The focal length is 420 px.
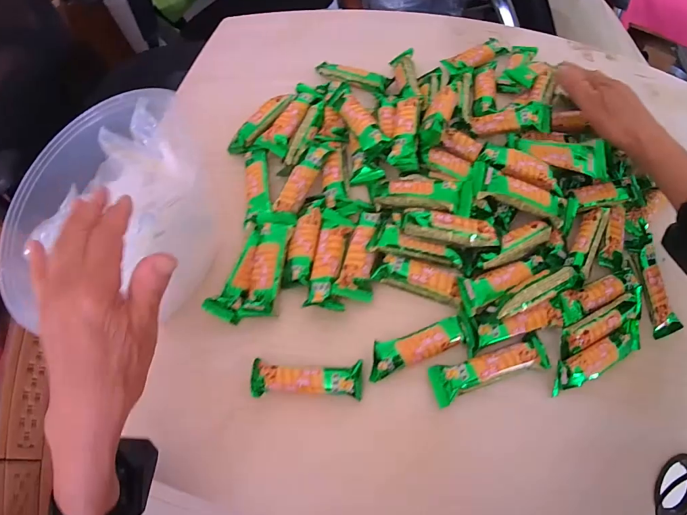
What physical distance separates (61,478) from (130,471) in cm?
6.3

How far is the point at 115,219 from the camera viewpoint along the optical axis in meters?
0.229

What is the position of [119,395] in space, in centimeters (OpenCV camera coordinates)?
(-12.6, 7.2, 19.7)

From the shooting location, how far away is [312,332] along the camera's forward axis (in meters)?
0.328

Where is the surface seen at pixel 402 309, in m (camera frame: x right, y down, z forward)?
(0.048, 0.041, 0.328)

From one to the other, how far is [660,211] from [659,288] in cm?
9.0

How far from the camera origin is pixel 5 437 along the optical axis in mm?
776

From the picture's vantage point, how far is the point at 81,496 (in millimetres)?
183

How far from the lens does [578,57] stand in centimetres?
41.7

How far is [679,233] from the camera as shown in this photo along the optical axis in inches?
9.88

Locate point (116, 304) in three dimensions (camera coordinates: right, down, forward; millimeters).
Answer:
(-126, 22, 205)

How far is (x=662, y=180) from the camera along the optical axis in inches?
9.40

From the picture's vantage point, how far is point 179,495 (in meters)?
0.323

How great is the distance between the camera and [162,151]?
0.364m
